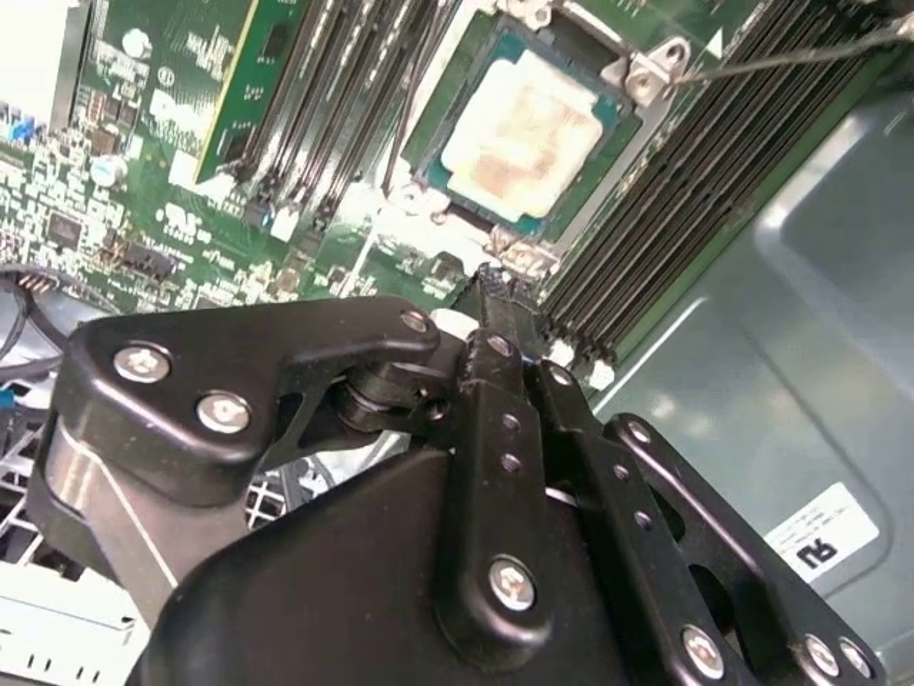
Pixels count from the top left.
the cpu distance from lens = 18.4 cm
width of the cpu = 4.3 cm
